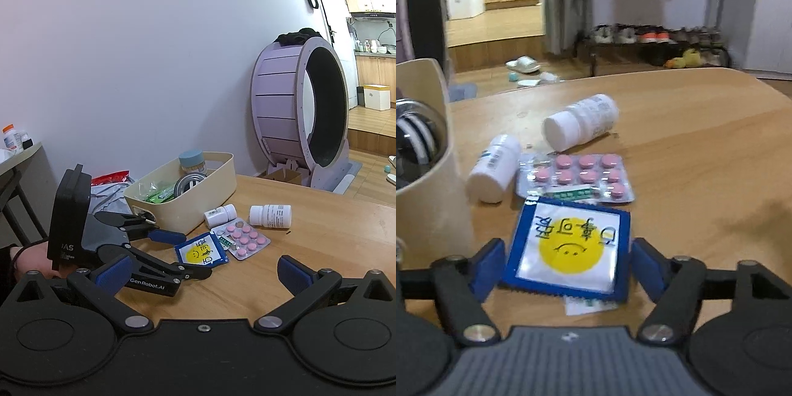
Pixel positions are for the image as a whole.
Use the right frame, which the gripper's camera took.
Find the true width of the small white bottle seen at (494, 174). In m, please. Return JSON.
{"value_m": 0.027}
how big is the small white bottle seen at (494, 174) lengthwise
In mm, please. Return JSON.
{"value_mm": 53}
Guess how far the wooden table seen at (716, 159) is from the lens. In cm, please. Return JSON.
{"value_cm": 23.7}
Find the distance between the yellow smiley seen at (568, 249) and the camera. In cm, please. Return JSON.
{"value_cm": 15.9}
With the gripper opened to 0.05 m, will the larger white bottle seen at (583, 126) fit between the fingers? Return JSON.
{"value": true}
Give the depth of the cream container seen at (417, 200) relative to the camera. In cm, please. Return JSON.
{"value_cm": 10.9}
